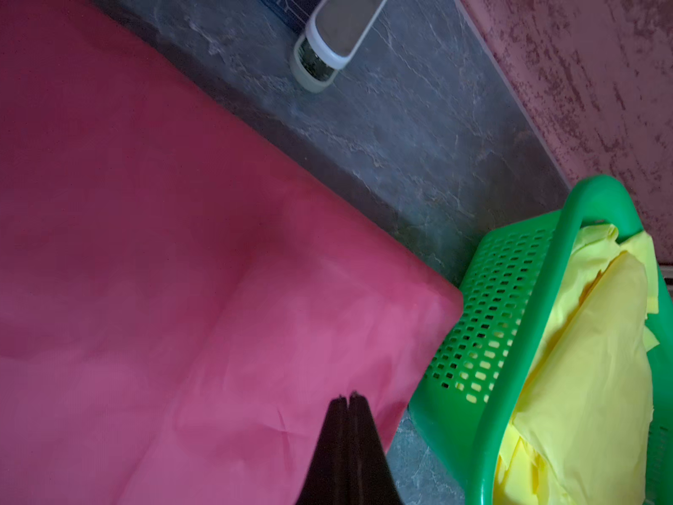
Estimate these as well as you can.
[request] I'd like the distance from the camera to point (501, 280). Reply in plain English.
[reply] Roughly 21.4 cm.
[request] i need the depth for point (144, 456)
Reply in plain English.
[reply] Point (144, 456) sits about 11.3 cm away.
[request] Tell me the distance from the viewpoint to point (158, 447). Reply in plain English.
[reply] It's 11.5 cm away.
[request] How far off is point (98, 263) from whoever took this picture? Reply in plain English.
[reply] I'd say 10.9 cm.
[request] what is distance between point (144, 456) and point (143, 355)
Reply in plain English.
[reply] It comes to 3.6 cm.
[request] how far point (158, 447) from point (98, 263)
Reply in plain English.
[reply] That's roughly 7.1 cm.
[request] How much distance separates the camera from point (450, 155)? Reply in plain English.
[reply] Depth: 26.2 cm.
